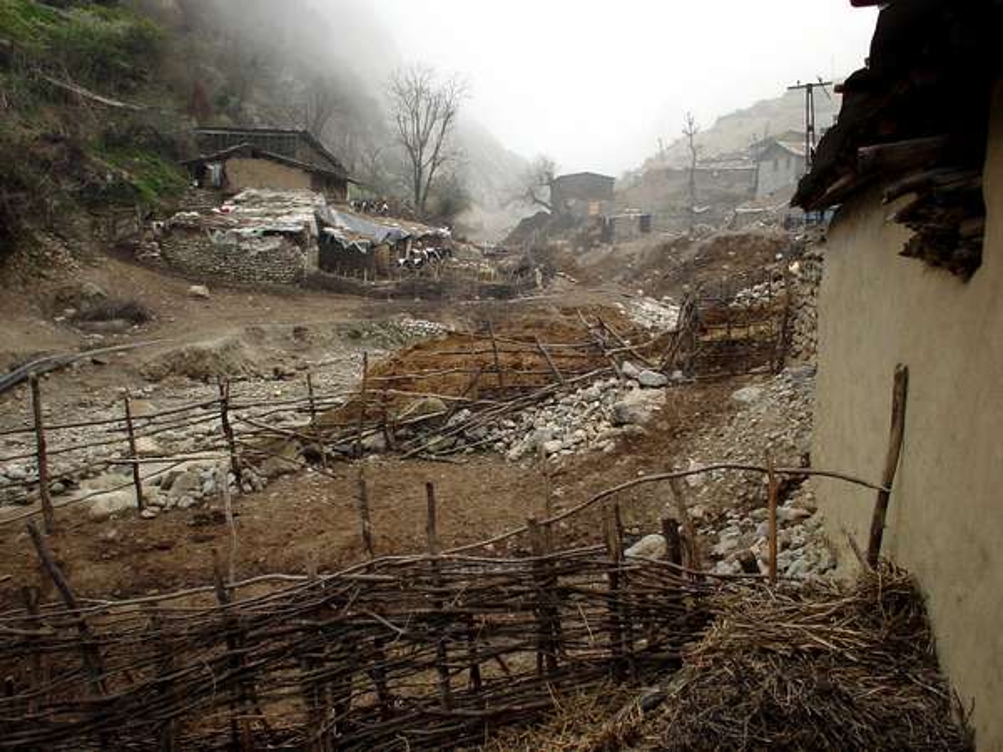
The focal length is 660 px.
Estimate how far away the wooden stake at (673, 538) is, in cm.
344.3
